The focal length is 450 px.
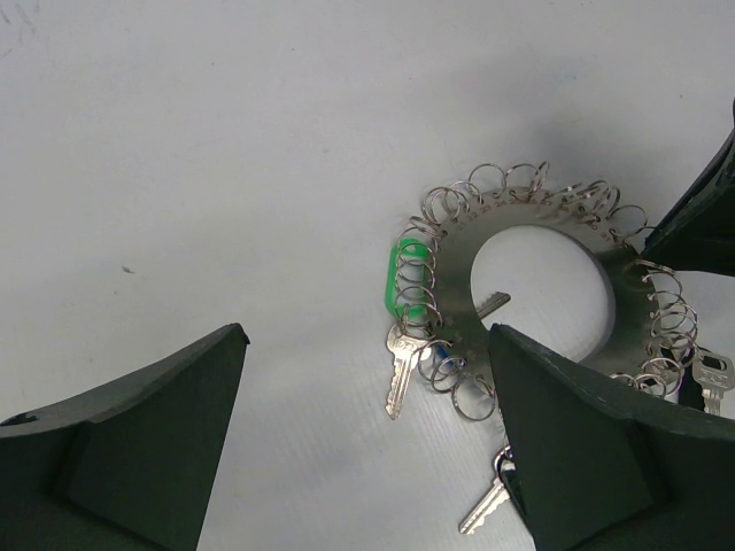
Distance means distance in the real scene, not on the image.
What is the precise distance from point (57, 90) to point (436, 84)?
235mm

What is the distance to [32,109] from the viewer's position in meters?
0.26

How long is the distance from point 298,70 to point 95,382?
21.8 cm

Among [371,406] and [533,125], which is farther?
[533,125]

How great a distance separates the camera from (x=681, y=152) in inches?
11.79

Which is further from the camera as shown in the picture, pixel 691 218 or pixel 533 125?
pixel 533 125

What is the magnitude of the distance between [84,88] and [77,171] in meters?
0.06

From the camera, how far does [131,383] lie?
9.4 cm

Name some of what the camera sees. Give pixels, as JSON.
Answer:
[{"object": "keyring", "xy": [458, 258]}]

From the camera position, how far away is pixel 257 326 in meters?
0.24

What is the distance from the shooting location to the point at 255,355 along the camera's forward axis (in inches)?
9.12

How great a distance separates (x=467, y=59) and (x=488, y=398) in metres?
0.23

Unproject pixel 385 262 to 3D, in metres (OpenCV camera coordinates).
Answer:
(0.009, -0.011, 0.253)

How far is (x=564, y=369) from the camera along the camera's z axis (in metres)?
0.10

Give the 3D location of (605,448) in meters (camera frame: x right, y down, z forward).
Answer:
(0.041, 0.029, 0.077)

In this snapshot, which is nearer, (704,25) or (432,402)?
(432,402)

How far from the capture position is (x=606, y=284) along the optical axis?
262 mm

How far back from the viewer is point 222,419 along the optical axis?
0.423 feet
